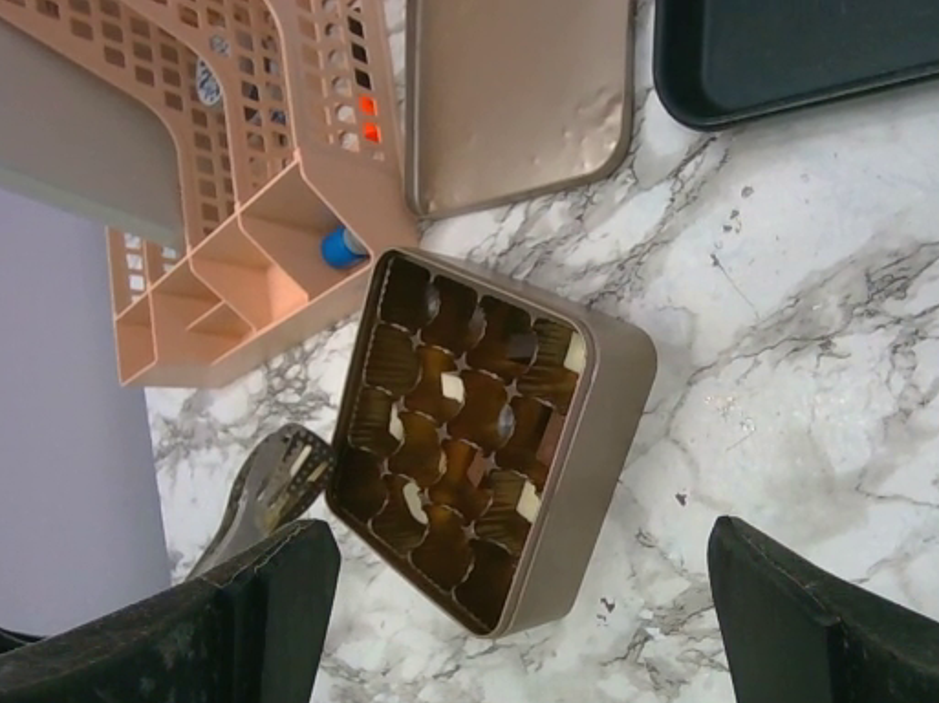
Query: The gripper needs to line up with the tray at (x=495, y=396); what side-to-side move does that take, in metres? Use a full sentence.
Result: The left-right offset of the tray at (x=495, y=396) with respect to the end effector is 0.023 metres to the left.
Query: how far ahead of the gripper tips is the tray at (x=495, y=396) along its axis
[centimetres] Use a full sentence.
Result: The tray at (x=495, y=396) lies ahead of the gripper tips, along the gripper axis, by 20.4 centimetres.
